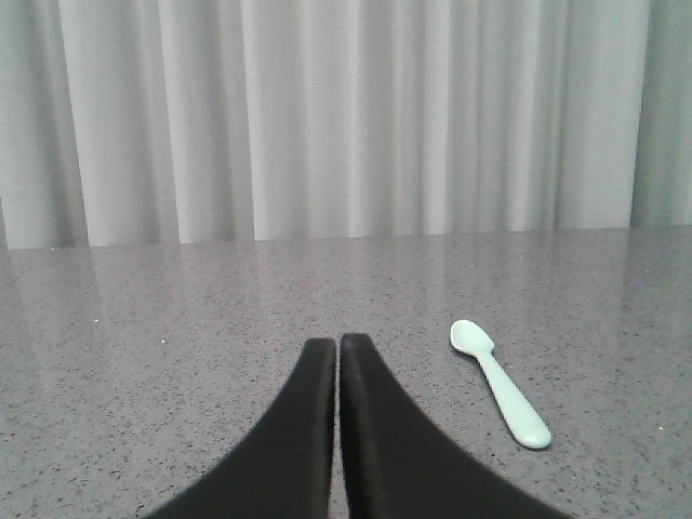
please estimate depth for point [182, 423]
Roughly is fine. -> The depth is 353 millimetres.
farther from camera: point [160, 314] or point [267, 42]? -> Point [267, 42].
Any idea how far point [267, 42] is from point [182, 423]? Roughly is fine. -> Straight line: 560 millimetres.
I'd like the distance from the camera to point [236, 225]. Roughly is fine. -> The camera is 847 millimetres from point [236, 225].
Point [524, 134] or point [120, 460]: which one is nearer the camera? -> That's point [120, 460].
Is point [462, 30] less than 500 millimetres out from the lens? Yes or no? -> no
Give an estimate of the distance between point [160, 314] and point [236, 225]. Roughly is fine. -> I get 321 millimetres.
